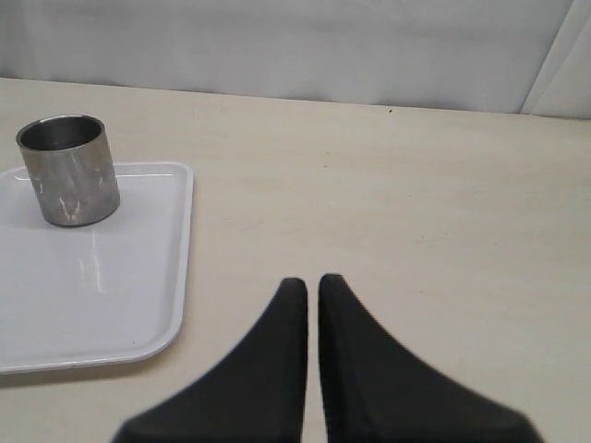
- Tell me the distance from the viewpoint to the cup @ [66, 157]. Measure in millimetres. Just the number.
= 386
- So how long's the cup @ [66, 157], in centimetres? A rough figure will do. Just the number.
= 10
